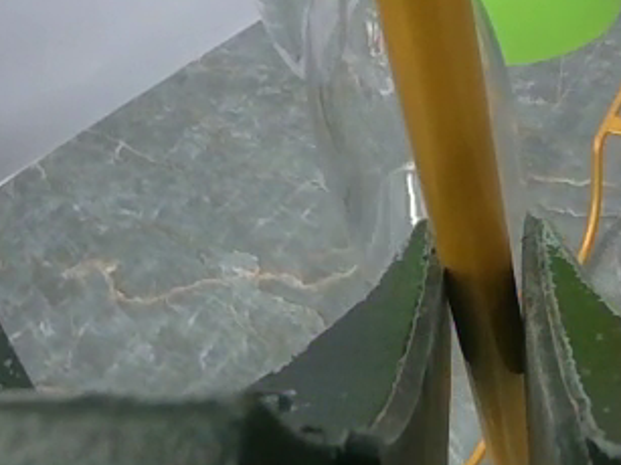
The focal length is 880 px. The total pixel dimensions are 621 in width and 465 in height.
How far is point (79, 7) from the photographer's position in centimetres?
69.0

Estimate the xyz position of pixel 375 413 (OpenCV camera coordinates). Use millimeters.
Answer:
(6, 15, 74)

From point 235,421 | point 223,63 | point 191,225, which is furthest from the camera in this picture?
point 223,63

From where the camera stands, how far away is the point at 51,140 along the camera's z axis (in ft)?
2.390

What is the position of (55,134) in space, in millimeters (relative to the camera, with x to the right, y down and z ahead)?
(-192, -78, 728)

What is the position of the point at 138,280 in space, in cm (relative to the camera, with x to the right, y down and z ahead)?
(-9.4, 2.5, 53.2)

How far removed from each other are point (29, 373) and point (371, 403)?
1.523 feet

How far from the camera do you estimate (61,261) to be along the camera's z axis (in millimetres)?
570

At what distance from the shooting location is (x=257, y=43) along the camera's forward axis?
666 mm

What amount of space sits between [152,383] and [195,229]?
10.5 centimetres

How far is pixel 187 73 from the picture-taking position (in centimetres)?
67.2

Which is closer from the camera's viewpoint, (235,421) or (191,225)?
(235,421)

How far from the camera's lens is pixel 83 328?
1.710 feet

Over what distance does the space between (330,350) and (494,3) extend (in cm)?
15.1

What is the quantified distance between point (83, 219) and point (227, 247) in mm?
116

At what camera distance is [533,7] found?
0.732ft

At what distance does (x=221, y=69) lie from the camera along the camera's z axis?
659 millimetres

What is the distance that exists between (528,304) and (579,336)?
1.7 centimetres

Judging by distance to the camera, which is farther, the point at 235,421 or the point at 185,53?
the point at 185,53

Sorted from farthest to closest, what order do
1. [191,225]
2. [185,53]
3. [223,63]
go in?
[185,53] → [223,63] → [191,225]

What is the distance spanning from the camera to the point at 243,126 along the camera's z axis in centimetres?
60.0

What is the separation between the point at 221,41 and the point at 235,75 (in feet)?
0.356
